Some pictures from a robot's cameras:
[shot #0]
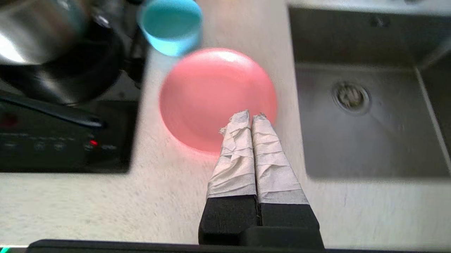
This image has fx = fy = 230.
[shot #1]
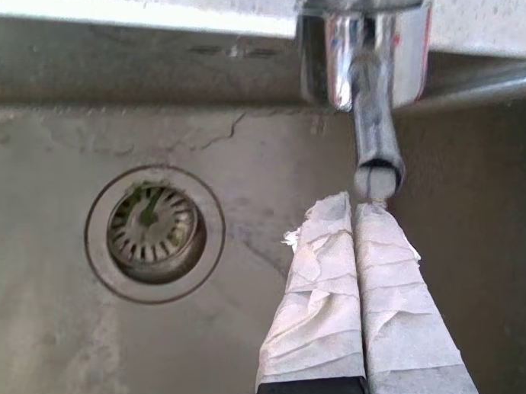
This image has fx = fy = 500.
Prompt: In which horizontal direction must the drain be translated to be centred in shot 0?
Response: left

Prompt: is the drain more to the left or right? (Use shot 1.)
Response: left

